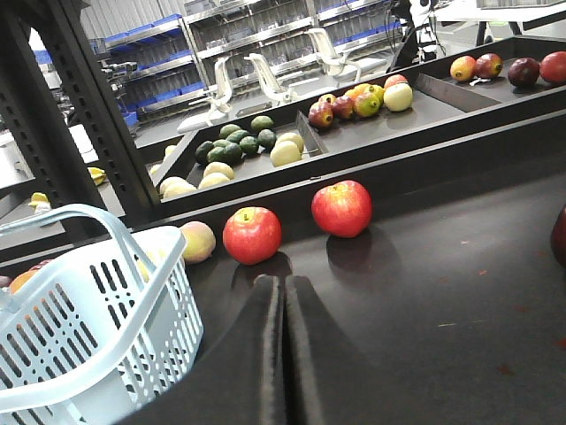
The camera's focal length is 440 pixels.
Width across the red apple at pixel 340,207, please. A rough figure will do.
94 mm
